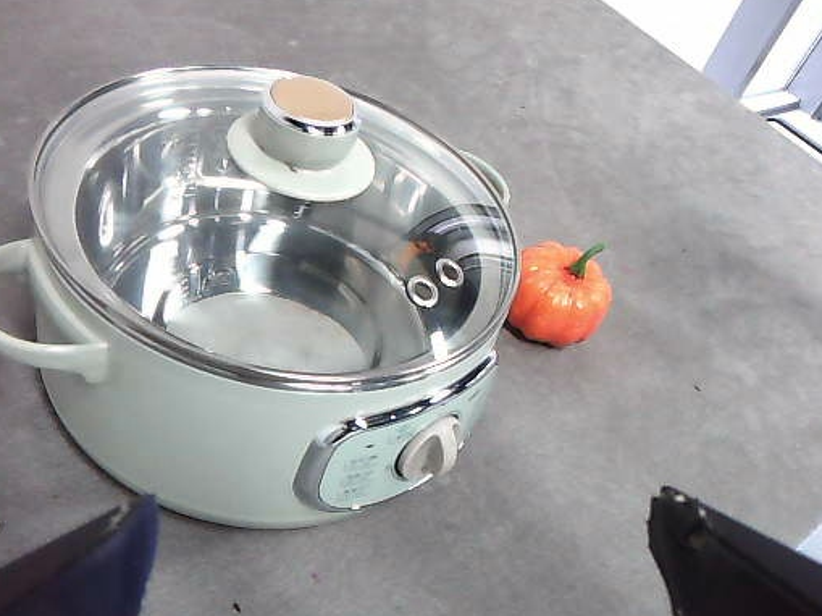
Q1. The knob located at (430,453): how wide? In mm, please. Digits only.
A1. 37

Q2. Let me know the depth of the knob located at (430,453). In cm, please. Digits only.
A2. 35.4

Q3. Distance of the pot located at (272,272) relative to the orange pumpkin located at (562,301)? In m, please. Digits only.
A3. 0.206

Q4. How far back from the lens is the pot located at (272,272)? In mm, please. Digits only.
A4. 494

